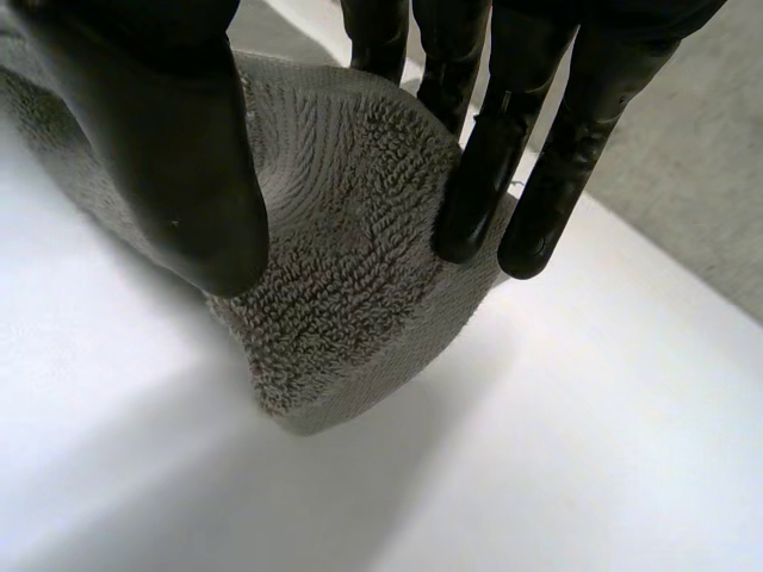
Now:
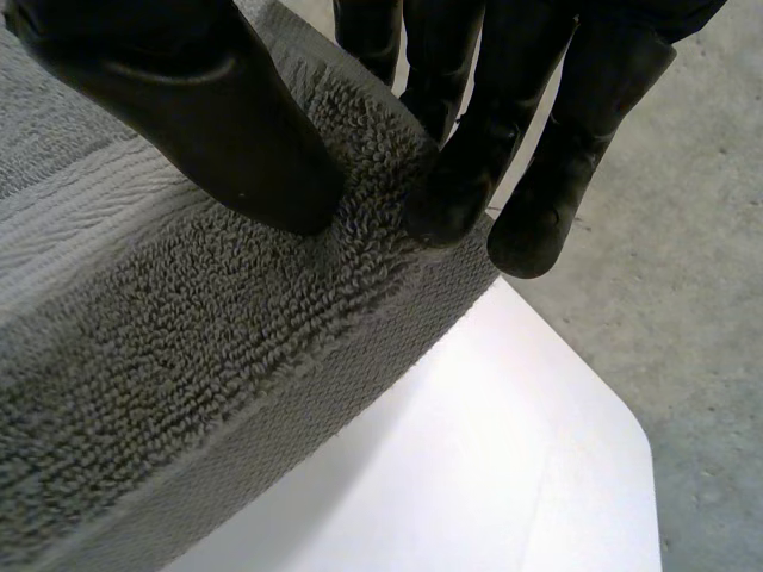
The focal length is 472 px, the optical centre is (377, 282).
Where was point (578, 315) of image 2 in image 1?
out of view
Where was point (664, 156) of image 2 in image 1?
out of view
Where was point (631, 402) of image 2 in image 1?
out of view
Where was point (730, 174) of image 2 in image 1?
out of view
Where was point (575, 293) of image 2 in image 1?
out of view
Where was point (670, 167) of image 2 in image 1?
out of view
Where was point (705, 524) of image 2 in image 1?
out of view
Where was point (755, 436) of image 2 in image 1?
out of view
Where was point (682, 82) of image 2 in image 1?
out of view
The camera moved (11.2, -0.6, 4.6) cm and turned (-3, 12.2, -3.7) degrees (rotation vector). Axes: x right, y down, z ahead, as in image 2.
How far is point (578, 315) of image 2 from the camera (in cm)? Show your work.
Same point in image 1: out of view, so can't triangulate
Depth by eye ≈ 57.2 cm
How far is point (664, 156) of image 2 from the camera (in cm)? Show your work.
Same point in image 1: out of view, so can't triangulate
Depth by eye ≈ 47.5 cm
